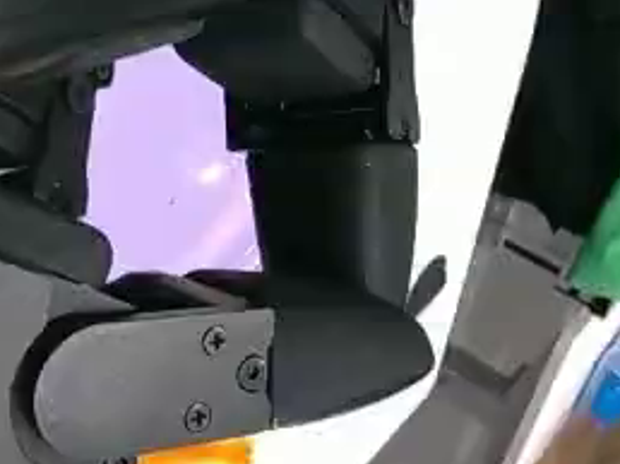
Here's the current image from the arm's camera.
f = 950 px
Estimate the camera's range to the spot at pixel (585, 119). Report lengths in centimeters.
about 87.3 cm
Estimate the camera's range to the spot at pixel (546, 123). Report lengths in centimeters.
about 89.7 cm
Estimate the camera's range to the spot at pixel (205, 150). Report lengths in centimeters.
about 37.1 cm
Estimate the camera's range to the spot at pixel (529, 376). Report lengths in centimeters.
about 114.0 cm
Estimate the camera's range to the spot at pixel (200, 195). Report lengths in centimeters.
about 38.5 cm
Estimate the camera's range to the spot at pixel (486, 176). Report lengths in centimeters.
about 70.9 cm
